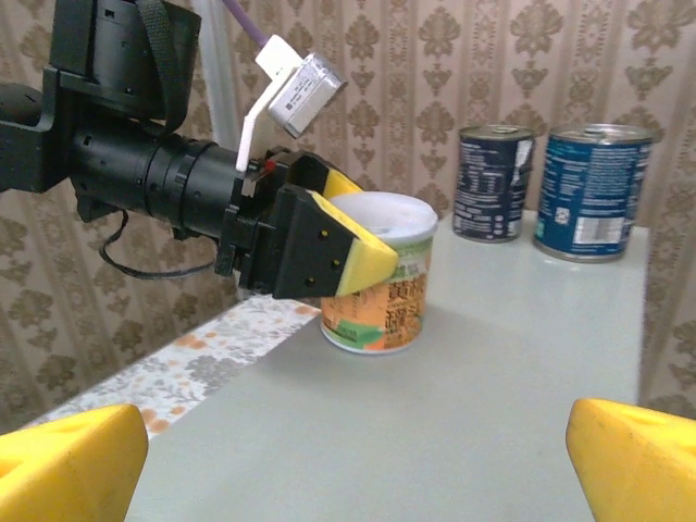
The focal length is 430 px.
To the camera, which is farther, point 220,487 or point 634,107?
point 634,107

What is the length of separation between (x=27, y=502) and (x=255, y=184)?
19.3 cm

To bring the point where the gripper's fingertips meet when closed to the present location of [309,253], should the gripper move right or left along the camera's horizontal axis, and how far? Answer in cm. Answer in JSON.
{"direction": "left", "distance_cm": 2.4}

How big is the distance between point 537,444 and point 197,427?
176 millimetres

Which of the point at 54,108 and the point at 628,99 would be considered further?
the point at 628,99

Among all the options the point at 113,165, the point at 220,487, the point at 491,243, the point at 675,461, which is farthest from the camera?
the point at 491,243

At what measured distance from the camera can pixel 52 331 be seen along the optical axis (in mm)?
770

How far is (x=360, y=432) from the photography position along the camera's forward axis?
0.220 meters

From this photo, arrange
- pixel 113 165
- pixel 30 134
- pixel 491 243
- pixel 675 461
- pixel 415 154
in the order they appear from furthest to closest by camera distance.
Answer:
pixel 415 154, pixel 491 243, pixel 113 165, pixel 30 134, pixel 675 461

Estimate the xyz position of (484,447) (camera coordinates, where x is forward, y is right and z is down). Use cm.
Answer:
(20.8, 6.6, 9.2)

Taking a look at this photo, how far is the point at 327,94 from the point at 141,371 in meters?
0.766

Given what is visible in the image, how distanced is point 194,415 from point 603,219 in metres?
0.358

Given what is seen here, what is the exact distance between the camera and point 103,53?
0.726 ft

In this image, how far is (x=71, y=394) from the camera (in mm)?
821

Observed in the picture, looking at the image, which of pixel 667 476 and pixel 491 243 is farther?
pixel 491 243

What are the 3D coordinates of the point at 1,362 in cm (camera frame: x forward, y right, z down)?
(71.4, -59.4, 17.3)

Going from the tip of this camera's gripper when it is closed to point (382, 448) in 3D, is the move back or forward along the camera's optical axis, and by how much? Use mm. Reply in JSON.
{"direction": "forward", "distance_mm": 117}

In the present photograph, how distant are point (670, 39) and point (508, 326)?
0.454 metres

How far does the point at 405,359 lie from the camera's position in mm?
274

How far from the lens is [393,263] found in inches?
9.70

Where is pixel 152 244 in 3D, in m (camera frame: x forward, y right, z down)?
(0.895, -0.420, -0.035)

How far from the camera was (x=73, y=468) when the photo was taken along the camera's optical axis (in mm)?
72

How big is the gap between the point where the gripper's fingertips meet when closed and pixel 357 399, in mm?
155

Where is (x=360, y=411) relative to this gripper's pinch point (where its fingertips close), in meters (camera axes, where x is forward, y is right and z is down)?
(0.140, 0.004, 0.047)

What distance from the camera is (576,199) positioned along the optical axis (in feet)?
1.217

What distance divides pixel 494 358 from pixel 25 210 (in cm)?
77.0

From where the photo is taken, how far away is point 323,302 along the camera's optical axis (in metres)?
0.290
